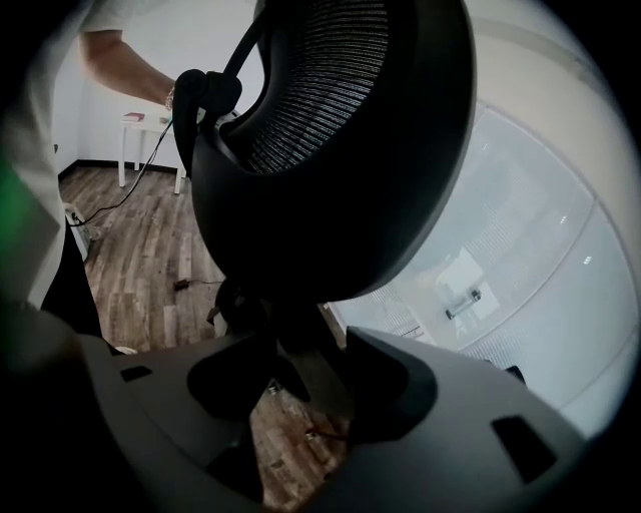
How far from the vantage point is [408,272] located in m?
1.041

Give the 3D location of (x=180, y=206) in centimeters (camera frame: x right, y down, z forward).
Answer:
(-157.8, -54.1, 132.5)

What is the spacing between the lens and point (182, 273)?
938mm

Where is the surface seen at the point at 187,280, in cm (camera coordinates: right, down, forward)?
(-100.1, 19.6, 93.1)

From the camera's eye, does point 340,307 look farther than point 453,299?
Yes

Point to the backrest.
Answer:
(341,151)

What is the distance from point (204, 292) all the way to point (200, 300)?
7.4cm

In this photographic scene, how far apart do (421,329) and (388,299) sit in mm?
347

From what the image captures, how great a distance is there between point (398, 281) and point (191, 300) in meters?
1.530

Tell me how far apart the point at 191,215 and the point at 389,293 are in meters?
2.091

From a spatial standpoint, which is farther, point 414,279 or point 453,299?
point 414,279

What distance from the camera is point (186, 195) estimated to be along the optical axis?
1499 millimetres

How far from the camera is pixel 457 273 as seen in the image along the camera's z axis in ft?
2.602

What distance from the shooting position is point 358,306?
51.34 inches

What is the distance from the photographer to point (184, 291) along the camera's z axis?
0.866 metres

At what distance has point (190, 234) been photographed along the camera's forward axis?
119.8cm

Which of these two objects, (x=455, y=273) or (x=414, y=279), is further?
(x=414, y=279)

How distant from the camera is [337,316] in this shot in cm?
146.1
